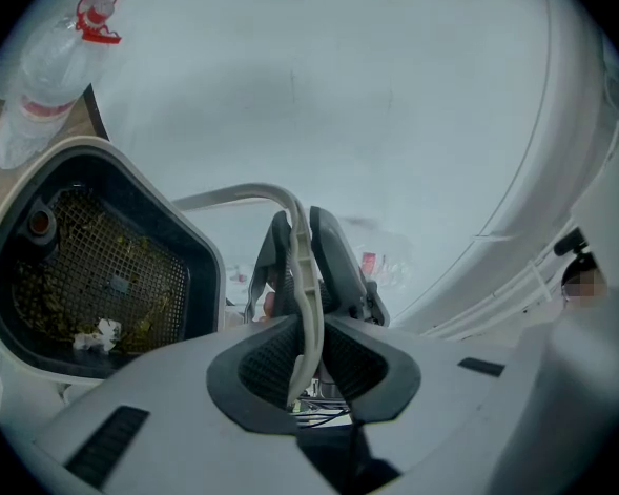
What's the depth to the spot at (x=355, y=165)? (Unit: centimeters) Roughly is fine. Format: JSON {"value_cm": 49}
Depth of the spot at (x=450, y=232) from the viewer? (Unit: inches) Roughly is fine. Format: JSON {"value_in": 27}
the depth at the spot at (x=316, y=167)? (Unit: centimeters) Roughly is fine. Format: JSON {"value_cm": 49}
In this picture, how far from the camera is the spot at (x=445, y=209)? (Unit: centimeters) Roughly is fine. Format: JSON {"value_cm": 60}
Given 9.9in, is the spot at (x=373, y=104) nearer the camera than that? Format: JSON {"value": false}
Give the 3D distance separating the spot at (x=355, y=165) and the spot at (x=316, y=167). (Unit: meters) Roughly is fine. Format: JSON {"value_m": 0.13}
